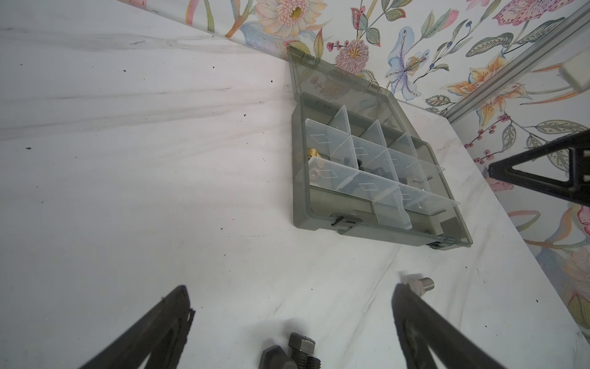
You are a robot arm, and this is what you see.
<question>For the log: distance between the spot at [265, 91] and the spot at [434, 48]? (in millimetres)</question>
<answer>about 476 millimeters</answer>
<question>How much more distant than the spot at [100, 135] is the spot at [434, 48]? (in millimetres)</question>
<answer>about 315 millimeters</answer>
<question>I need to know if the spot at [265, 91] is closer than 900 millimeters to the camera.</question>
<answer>yes</answer>
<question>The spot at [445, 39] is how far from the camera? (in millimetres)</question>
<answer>about 513 millimeters</answer>
